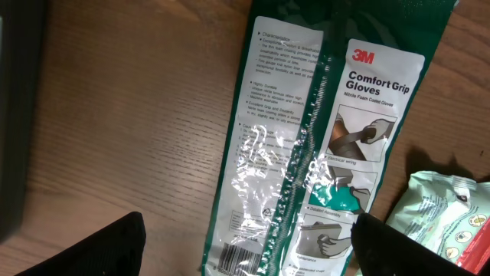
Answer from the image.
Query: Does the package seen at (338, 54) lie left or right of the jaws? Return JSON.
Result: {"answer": "right"}
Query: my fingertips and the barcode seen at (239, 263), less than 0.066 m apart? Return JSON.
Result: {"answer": false}
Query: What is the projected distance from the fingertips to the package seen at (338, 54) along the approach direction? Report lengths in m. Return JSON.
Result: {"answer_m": 0.116}
